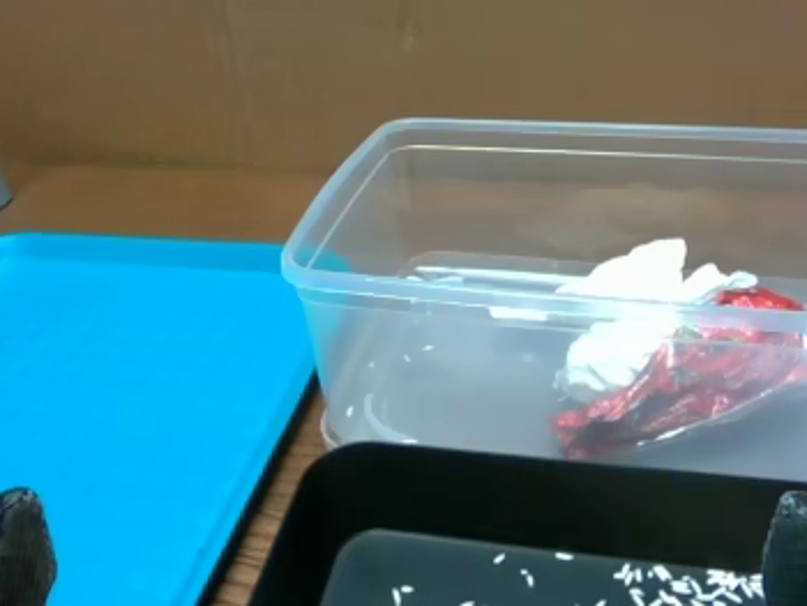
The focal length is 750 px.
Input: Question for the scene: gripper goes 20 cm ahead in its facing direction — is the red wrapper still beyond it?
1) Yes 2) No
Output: 2)
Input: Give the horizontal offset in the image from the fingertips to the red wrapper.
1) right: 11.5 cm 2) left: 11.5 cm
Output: 1)
